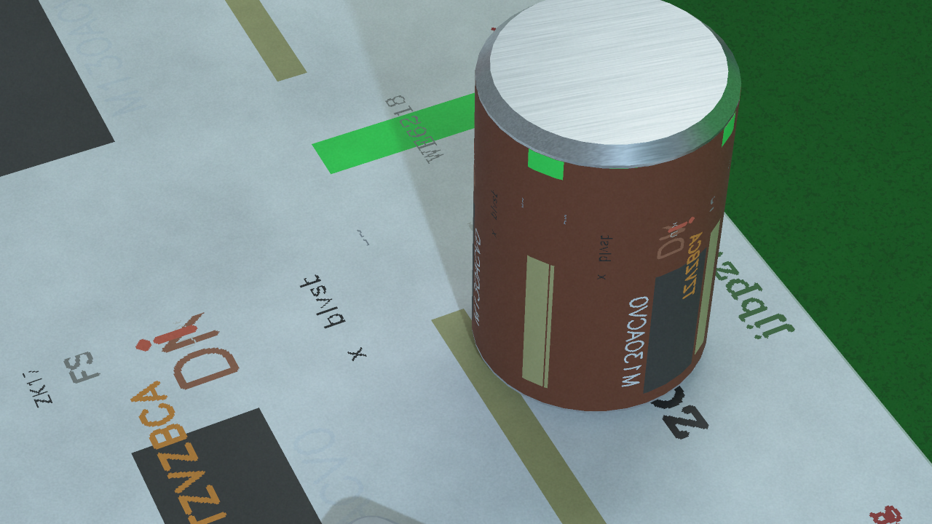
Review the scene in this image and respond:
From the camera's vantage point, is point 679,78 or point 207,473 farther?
point 207,473

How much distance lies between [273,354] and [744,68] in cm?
154.7

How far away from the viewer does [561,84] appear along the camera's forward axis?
0.551 meters

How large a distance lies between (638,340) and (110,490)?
161 mm

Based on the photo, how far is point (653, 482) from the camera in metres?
0.594

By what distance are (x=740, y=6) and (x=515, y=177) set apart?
5.513 ft

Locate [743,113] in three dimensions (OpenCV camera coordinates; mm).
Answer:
(285, -153, 2067)

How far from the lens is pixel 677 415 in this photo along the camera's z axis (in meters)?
0.612

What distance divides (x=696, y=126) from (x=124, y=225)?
21.8 centimetres

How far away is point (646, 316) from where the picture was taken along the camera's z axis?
58.0 centimetres

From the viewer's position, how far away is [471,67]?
0.726m

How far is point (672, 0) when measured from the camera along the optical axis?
2195 mm

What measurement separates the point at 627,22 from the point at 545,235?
6.6 centimetres

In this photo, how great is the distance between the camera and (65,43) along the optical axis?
2.406 feet

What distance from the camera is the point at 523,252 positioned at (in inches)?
22.42

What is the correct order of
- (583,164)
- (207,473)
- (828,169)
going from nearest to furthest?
(583,164), (207,473), (828,169)

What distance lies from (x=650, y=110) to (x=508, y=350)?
9.7 centimetres

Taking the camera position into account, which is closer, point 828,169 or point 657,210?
point 657,210

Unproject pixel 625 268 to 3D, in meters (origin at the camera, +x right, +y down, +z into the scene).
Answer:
(0.045, 0.002, 0.563)

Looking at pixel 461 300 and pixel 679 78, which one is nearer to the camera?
pixel 679 78

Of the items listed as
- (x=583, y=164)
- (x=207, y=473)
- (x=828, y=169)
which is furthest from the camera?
(x=828, y=169)

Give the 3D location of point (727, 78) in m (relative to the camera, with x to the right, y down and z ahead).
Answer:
(0.072, -0.051, 0.554)

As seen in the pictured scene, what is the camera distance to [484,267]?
0.593m
